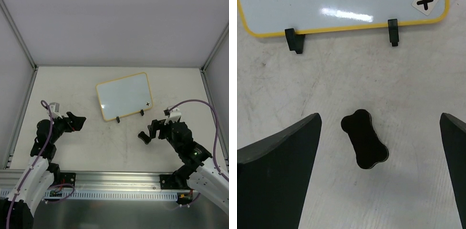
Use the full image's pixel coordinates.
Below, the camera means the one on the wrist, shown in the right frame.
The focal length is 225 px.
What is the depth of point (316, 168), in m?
0.29
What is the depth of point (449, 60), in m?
0.32
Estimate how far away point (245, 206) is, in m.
0.07
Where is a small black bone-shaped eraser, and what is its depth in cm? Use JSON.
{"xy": [364, 139], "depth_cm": 27.5}
